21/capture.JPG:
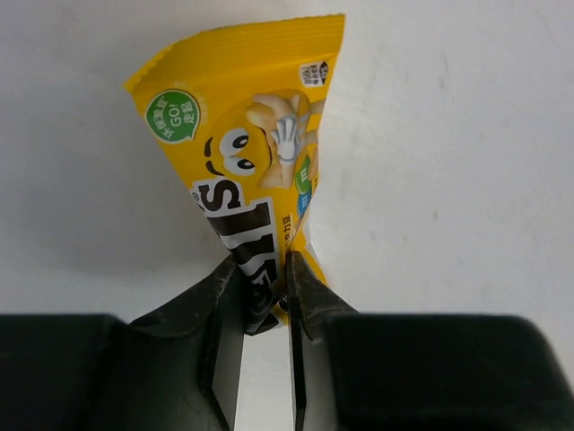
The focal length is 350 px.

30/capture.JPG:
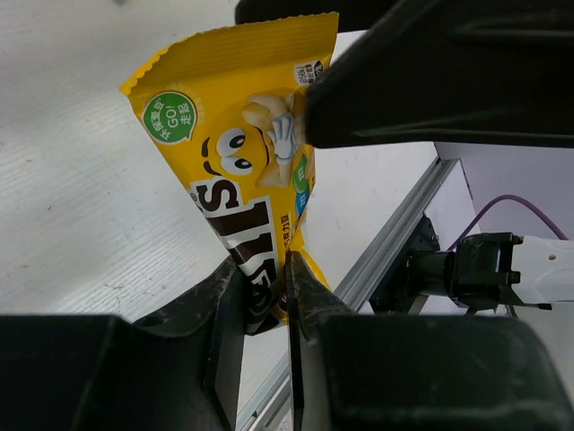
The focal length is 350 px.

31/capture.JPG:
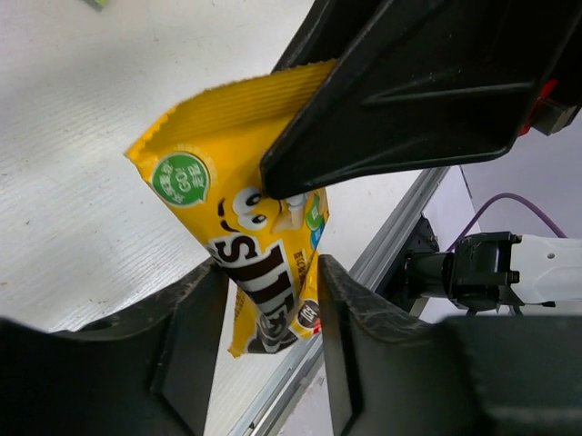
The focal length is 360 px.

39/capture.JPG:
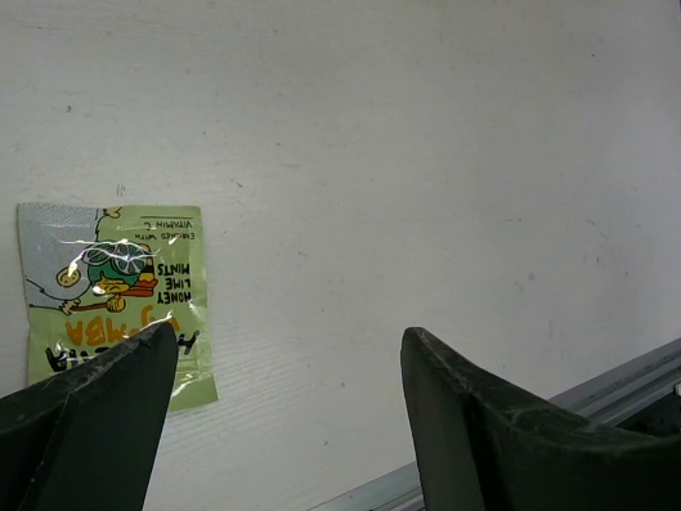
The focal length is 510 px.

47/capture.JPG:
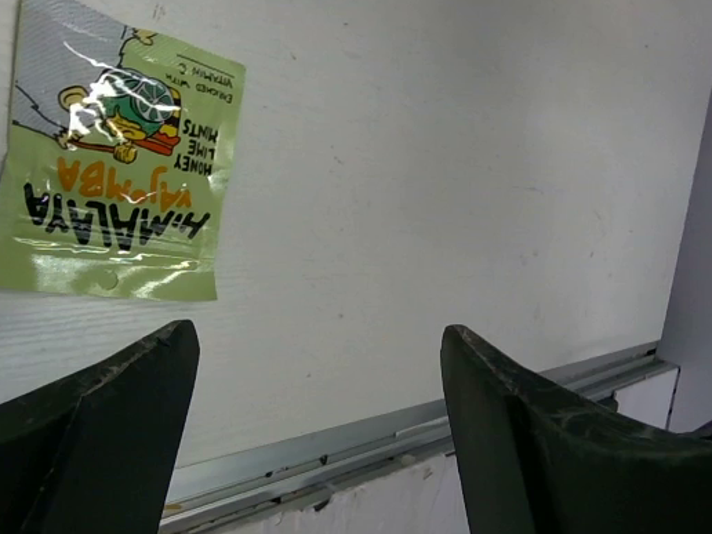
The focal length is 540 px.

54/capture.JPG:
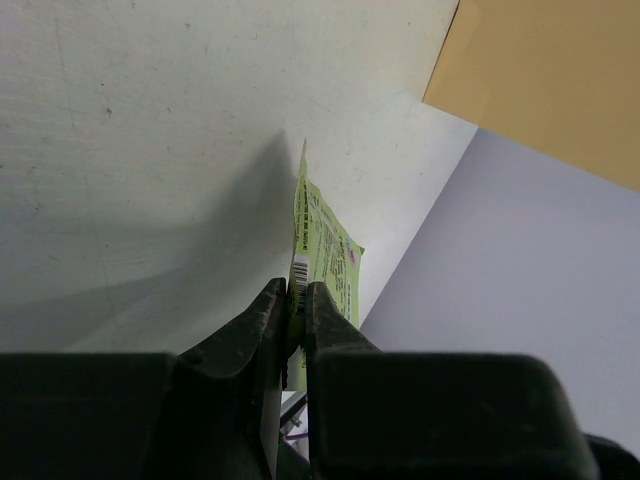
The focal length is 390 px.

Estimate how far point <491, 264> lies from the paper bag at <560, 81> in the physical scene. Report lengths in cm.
43.8 cm.
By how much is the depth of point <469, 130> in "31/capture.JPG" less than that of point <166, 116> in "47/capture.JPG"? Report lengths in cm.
10.0 cm.
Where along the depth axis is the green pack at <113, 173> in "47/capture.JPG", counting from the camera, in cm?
20.6 cm.
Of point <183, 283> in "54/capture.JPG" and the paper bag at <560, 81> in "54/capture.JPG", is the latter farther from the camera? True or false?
True.
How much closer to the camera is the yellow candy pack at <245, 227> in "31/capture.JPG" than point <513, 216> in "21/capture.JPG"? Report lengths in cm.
8.2 cm.
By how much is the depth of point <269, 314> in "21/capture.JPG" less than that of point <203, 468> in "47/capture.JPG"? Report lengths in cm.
13.0 cm.
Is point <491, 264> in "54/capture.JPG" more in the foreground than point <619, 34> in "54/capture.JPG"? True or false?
False.
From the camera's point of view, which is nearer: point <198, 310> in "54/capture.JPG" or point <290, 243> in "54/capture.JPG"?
Point <198, 310> in "54/capture.JPG".
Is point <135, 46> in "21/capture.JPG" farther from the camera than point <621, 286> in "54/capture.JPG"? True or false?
False.
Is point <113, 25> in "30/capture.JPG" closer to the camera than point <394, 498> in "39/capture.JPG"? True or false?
True.
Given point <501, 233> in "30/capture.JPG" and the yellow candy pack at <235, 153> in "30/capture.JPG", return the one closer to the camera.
The yellow candy pack at <235, 153> in "30/capture.JPG".
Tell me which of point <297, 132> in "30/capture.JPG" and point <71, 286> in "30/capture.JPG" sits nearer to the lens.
Point <297, 132> in "30/capture.JPG".
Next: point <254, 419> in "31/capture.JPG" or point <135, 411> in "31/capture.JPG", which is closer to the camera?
Point <135, 411> in "31/capture.JPG".
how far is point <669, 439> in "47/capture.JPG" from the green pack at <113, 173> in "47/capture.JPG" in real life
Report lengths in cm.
19.9 cm.
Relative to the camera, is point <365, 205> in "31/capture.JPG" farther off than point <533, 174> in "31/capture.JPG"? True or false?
False.
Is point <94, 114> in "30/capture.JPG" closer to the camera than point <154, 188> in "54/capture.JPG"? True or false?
False.
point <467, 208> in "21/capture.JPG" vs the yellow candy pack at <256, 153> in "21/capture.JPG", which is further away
Point <467, 208> in "21/capture.JPG".
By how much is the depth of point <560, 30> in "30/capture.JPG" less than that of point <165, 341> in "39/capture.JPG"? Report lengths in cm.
6.4 cm.
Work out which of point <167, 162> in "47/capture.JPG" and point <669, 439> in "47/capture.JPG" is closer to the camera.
Point <669, 439> in "47/capture.JPG".
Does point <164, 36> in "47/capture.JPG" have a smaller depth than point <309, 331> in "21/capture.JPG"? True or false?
False.
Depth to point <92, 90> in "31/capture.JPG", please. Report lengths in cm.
24.7 cm.
